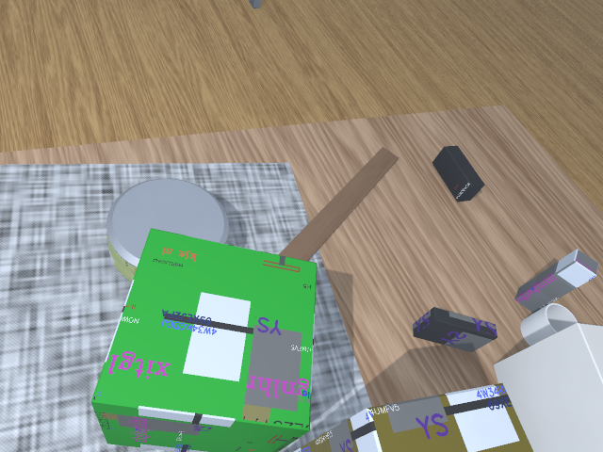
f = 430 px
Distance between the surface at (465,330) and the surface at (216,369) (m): 0.214
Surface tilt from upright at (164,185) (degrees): 90
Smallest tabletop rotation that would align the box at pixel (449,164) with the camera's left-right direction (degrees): 70
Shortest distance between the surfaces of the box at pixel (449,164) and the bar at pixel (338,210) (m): 0.045
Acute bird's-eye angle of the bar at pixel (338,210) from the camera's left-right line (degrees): 55
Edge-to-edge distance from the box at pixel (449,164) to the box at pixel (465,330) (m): 0.160
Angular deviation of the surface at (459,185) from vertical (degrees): 0
